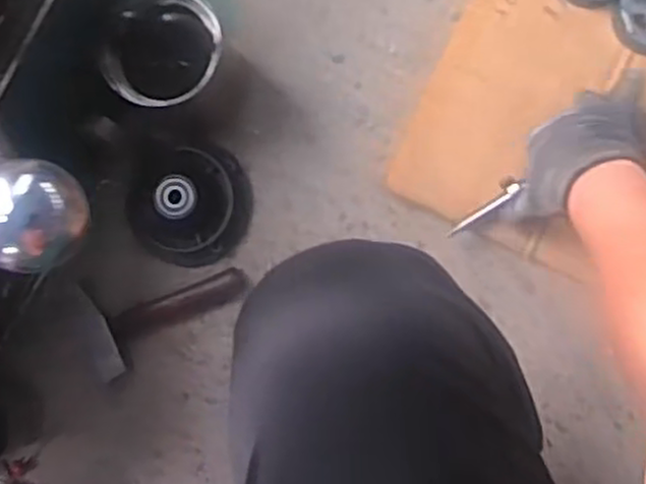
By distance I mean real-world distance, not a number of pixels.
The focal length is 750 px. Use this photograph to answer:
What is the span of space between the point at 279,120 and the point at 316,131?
0.04m

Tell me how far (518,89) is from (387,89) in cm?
14.0

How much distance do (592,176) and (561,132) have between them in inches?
3.48

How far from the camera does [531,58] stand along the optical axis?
0.84 metres

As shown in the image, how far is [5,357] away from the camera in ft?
2.81

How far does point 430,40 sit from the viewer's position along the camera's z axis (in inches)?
33.99

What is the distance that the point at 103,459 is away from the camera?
0.86 m

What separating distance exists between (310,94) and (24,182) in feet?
2.29

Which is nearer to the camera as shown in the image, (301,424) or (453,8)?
(301,424)

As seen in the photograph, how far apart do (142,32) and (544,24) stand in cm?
43.0

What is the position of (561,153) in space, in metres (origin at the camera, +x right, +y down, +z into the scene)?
(0.216, -0.081, 0.716)

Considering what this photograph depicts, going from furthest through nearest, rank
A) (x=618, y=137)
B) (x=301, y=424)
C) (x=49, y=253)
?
(x=618, y=137) → (x=301, y=424) → (x=49, y=253)

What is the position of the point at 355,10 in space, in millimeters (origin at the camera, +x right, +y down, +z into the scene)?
(35, -264, 867)

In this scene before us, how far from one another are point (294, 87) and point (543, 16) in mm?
278

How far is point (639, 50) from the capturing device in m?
0.82

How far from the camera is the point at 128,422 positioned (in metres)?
0.86

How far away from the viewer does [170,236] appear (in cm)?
84.9

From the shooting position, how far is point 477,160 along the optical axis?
835mm

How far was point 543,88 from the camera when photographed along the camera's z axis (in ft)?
2.75

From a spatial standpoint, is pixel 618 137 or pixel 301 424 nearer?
pixel 301 424

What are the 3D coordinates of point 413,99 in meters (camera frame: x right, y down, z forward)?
(0.100, -0.160, 0.858)

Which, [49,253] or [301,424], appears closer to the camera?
[49,253]

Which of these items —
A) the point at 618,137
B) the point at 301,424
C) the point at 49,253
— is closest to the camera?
the point at 49,253
